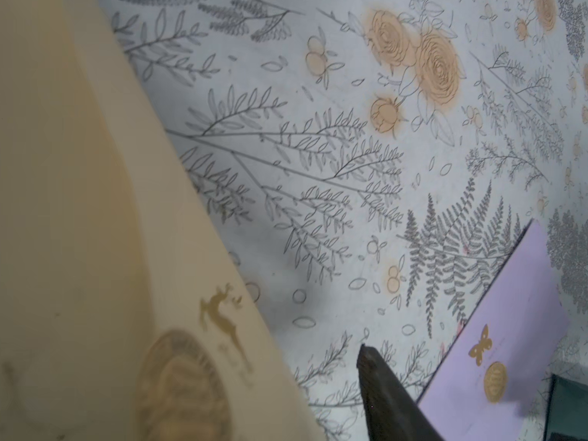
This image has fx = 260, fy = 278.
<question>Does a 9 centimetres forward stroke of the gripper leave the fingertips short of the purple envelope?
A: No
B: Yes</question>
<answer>A</answer>
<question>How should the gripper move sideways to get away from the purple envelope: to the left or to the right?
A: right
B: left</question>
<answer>B</answer>
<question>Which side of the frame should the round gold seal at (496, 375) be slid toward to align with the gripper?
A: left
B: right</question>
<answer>A</answer>
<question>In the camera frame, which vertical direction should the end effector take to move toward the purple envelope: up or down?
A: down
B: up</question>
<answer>A</answer>
